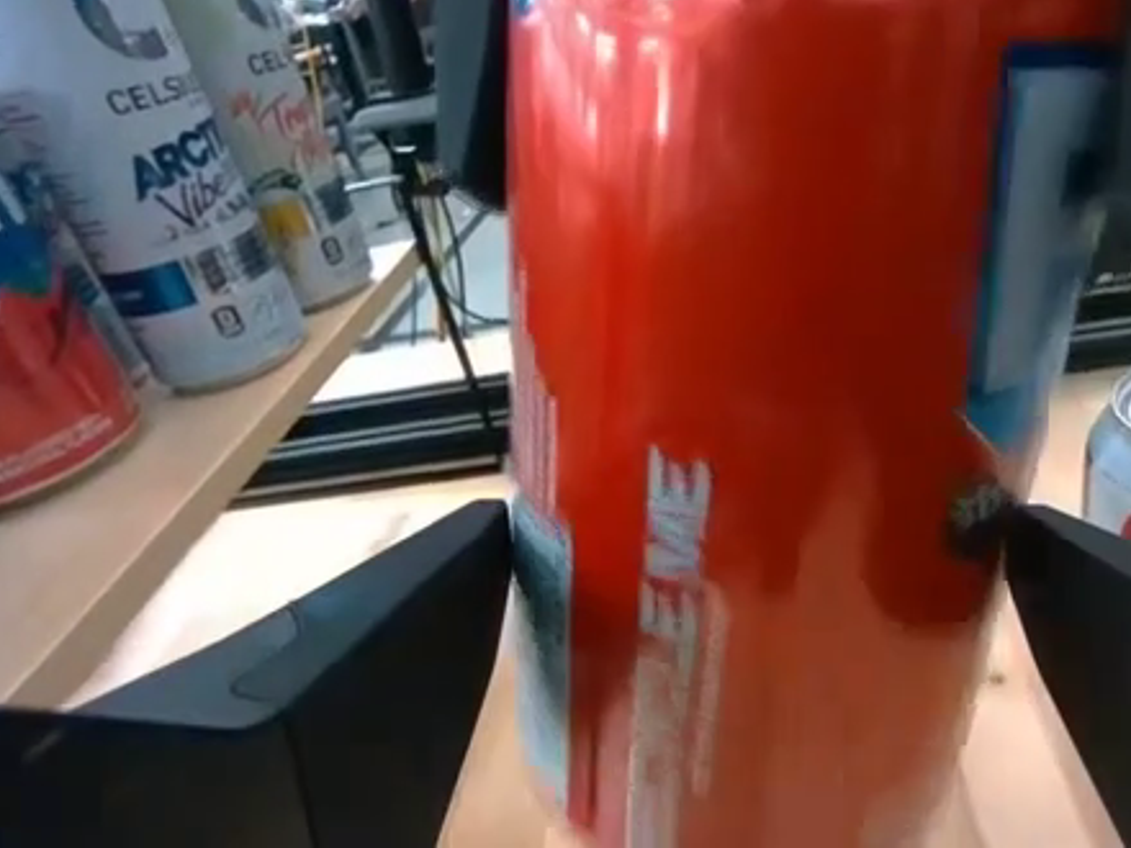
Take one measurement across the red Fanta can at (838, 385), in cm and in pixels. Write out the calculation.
Actual size ~ 5.6 cm
Endpoints: (515, 385), (1052, 385)
Apparent size = 1052 - 515 = 537 px
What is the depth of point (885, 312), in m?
0.07
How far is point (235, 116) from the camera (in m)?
0.30
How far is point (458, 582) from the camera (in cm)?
8.6
